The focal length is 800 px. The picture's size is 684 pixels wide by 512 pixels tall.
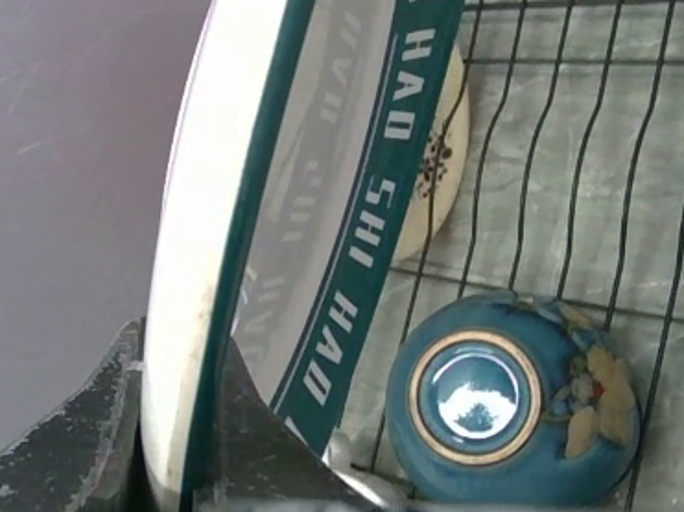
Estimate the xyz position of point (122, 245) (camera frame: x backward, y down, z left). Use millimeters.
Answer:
(-518, -7, 147)

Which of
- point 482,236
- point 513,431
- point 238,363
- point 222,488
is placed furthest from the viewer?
point 482,236

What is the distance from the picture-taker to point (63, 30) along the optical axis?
0.443m

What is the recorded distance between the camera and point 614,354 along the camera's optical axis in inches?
15.93

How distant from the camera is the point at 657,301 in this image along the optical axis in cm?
43.7

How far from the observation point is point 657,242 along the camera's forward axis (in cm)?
44.4

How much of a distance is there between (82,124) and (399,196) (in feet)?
1.117

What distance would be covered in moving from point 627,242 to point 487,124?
0.360ft

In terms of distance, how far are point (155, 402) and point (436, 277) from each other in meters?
0.409

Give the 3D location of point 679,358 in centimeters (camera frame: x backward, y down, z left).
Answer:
(-42.6, 5.1, -16.6)

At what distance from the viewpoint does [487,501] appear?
373 millimetres

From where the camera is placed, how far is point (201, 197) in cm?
8.9

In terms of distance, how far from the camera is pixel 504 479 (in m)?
0.365

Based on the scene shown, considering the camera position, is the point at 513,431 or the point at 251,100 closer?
the point at 251,100

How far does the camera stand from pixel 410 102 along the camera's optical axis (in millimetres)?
169

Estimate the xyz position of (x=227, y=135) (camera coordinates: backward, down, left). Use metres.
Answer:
(-0.088, -0.013, 0.013)

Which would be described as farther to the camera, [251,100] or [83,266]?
[83,266]

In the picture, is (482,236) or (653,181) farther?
(482,236)

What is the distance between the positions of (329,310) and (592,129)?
0.348 metres

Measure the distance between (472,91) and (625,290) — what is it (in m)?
0.154

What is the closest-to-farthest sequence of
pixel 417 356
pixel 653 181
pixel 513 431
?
pixel 513 431 → pixel 417 356 → pixel 653 181

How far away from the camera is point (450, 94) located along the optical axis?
514 millimetres

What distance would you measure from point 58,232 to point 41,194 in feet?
0.094
